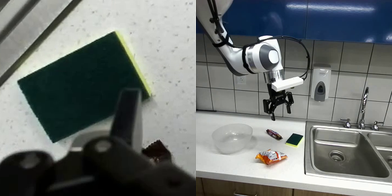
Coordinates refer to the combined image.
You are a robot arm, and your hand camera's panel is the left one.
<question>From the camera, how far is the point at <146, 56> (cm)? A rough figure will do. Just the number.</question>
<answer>39</answer>
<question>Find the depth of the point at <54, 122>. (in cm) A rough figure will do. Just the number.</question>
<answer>42</answer>
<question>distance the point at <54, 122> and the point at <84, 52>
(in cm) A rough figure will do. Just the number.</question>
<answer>8</answer>
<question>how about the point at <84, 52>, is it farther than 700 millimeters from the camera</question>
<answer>no</answer>
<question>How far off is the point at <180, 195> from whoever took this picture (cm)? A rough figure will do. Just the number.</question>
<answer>9</answer>
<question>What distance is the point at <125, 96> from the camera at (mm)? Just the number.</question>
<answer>151</answer>
